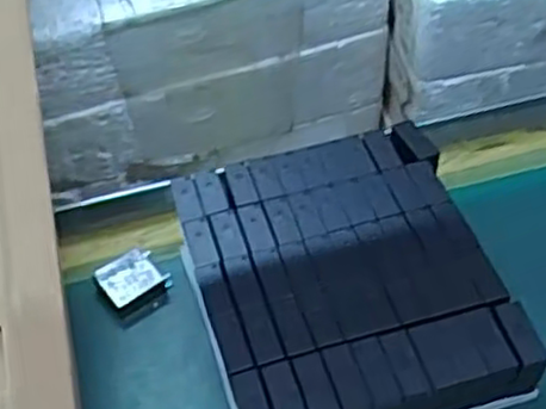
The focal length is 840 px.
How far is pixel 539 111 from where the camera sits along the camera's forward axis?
436 mm

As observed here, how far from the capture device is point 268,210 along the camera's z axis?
0.337 meters

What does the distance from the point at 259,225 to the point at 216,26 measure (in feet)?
0.521

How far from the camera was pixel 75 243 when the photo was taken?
0.409m

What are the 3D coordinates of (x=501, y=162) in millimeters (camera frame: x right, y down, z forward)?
(119, -22, 441)

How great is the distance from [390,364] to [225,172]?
11.1 cm

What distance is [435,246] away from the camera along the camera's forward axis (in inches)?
12.53

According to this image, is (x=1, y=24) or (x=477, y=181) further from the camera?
(x=477, y=181)

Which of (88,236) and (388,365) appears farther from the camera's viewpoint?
(88,236)

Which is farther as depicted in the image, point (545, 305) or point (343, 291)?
point (545, 305)

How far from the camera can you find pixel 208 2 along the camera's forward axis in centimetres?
43.4

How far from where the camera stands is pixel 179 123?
49.3 centimetres

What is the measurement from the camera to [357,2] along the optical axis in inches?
18.66

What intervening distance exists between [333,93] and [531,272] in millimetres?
171

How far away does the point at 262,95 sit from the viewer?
50.5cm

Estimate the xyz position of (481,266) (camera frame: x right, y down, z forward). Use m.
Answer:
(0.076, 0.023, 0.311)

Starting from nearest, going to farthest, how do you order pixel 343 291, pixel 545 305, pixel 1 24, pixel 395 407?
1. pixel 395 407
2. pixel 343 291
3. pixel 1 24
4. pixel 545 305

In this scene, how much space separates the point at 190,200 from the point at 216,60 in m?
0.150

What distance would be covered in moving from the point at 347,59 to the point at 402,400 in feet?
0.893

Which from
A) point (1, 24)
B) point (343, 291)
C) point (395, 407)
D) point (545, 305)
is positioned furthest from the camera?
point (545, 305)

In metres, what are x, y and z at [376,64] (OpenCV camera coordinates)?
(0.063, -0.086, 0.518)

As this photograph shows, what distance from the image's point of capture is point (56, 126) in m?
0.468

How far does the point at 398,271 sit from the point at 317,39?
8.29 inches
